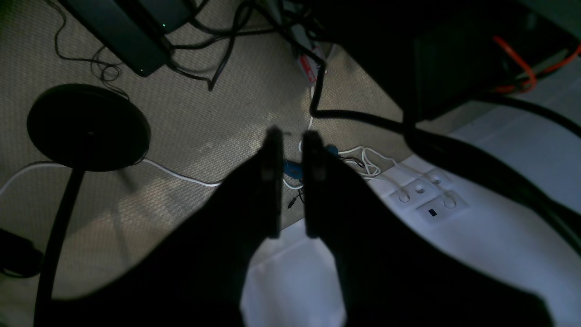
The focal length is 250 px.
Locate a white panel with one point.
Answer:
(476, 227)

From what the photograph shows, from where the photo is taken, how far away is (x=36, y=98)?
0.332 metres

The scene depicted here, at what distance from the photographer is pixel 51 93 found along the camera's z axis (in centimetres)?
32.8
